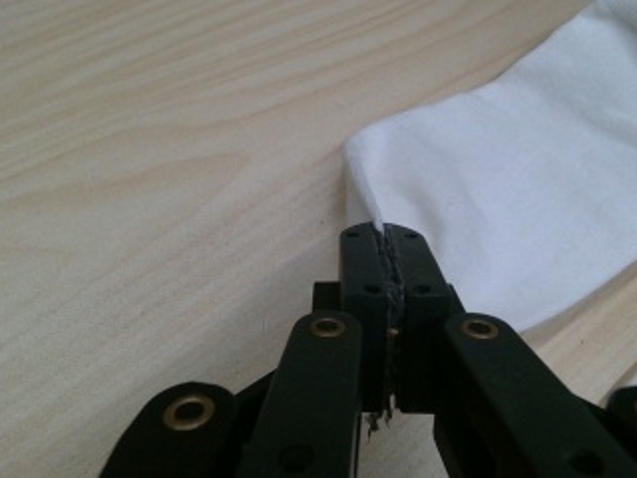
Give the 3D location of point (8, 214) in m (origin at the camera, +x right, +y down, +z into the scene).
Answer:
(-0.087, -0.007, 0.126)

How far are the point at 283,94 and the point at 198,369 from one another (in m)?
0.10

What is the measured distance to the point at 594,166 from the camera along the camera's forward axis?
14.1 cm

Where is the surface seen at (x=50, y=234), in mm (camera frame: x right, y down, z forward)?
(-74, -1, 124)

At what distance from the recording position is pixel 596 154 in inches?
5.66

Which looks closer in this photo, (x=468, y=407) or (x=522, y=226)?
(x=468, y=407)

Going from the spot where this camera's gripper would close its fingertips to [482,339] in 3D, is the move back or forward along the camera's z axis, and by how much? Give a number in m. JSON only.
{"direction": "back", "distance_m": 0.048}

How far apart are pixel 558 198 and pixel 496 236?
0.102 feet

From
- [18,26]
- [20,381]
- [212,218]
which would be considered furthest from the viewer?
[18,26]

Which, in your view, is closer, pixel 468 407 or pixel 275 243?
pixel 468 407

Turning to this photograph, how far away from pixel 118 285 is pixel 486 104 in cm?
13.4

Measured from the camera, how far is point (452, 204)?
0.394 ft

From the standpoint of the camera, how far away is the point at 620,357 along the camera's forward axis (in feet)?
0.40

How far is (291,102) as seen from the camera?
0.15m

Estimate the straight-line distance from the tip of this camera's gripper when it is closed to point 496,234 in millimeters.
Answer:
36

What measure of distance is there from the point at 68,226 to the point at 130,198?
18mm

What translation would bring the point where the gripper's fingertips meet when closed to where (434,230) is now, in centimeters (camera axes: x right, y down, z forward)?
(1.5, -1.0, 0.2)

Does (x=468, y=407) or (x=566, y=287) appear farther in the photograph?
(x=566, y=287)

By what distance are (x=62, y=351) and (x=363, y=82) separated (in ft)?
0.42

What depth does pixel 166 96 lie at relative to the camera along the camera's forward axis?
149mm

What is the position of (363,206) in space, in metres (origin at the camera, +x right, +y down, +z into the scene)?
(0.012, -0.009, 0.113)

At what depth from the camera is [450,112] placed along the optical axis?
5.68 inches

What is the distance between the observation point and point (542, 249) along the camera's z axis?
0.390 ft

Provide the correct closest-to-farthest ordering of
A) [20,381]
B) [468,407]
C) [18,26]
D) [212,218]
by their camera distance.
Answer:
1. [468,407]
2. [20,381]
3. [212,218]
4. [18,26]

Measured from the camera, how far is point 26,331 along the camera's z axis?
4.43 inches

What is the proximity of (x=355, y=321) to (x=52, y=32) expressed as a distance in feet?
0.52

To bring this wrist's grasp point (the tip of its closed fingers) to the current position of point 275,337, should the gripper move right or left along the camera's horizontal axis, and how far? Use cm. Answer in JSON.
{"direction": "left", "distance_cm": 2.7}
